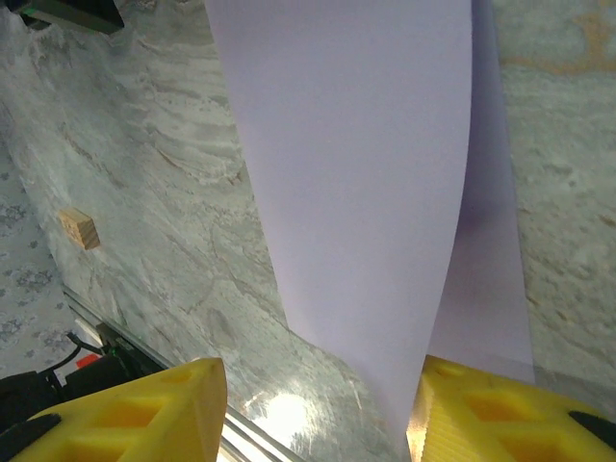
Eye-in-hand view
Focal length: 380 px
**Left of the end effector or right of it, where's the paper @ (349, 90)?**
right

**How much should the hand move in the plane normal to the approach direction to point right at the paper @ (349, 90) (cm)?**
1.1 centimeters right / 6.2 centimeters up

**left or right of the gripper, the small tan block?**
left

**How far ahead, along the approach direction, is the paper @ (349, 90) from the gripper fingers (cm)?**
4.9 centimeters

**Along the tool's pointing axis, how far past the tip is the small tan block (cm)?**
25.4 centimeters

